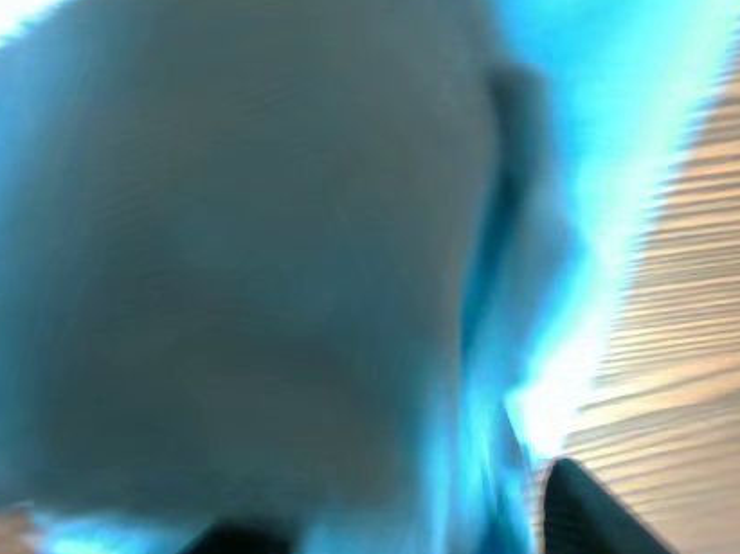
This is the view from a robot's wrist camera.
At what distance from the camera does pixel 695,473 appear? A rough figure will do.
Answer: 22cm
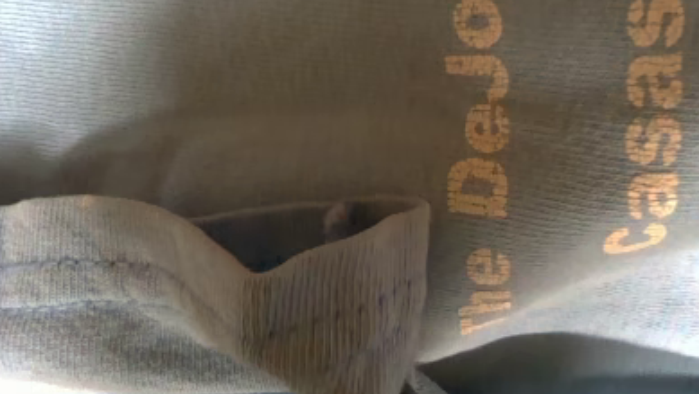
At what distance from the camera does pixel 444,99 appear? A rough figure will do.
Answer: 8cm
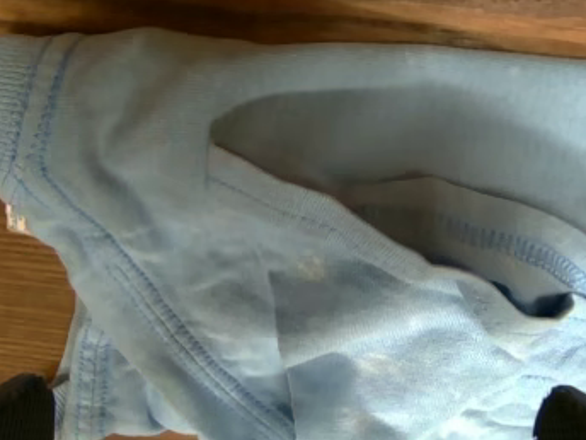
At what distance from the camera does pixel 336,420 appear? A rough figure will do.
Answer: 18cm
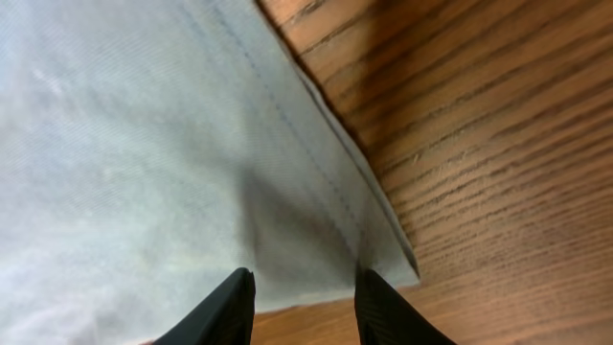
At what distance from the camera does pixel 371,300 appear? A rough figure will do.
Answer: 8cm
